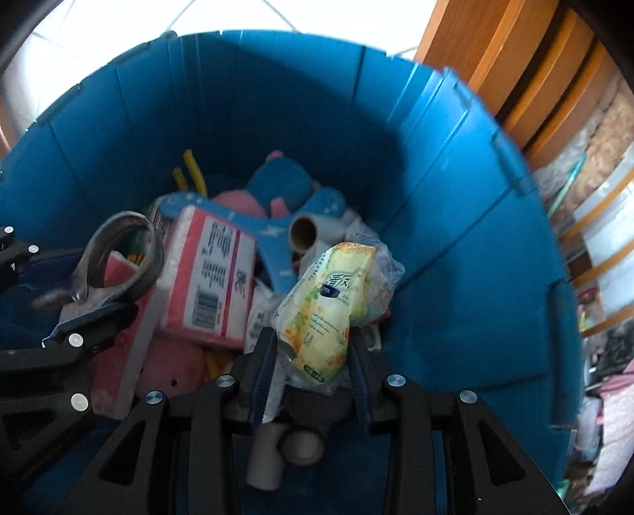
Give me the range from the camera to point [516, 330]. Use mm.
Looks like 77 mm.
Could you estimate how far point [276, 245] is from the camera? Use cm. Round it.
Roughly 27 cm from the viewpoint.
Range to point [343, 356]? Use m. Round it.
Roughly 0.11 m from the viewpoint.
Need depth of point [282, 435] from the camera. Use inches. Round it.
The camera is 9 in from point [282, 435].
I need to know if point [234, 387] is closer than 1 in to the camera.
no
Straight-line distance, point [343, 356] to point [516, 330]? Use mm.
About 82 mm, straight-line.
